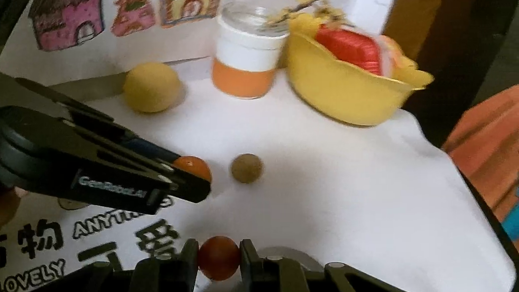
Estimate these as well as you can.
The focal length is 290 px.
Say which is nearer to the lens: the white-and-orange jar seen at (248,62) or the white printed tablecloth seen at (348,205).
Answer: white printed tablecloth
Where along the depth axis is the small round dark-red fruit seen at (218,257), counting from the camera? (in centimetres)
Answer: 13.5
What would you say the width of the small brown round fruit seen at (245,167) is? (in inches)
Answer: 1.2
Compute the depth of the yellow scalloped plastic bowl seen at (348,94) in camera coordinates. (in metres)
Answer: 0.298
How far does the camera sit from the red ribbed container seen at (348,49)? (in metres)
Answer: 0.296
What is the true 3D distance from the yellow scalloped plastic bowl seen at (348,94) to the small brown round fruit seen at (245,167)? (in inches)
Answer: 6.4
